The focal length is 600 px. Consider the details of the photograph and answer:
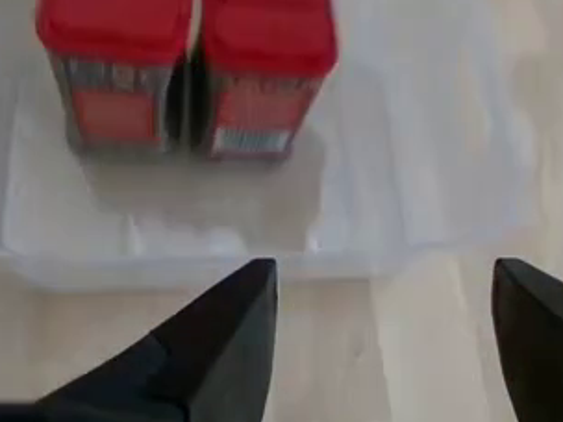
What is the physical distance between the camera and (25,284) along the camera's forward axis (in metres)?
0.24

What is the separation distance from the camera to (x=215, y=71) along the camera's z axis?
0.20 meters

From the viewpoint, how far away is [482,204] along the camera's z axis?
0.30 m

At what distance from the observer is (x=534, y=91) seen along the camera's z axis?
1.079 ft

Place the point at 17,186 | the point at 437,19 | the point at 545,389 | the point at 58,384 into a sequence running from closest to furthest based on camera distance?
the point at 545,389, the point at 58,384, the point at 17,186, the point at 437,19

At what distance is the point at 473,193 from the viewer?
0.30m

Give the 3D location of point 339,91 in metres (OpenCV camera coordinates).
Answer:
(0.030, -0.061, 0.302)

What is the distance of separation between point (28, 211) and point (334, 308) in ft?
0.44

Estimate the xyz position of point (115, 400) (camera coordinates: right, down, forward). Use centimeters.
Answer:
(-1.6, 1.8, 6.0)

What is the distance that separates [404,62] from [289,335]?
0.16 m

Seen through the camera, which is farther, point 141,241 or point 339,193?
point 339,193

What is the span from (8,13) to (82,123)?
0.09 m

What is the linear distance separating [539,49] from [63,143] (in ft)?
0.88

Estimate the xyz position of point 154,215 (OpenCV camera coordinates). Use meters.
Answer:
(-0.054, 0.002, 0.262)

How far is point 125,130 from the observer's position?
0.794ft

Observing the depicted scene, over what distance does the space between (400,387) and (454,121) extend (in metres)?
0.14

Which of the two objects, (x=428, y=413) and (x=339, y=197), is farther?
(x=339, y=197)

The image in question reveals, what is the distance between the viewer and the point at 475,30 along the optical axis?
335 millimetres

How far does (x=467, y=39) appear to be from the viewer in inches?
13.04

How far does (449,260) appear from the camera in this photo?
0.929ft

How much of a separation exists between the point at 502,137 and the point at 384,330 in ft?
0.42

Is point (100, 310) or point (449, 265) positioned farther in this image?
point (449, 265)

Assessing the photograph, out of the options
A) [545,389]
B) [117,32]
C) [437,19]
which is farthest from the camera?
[437,19]
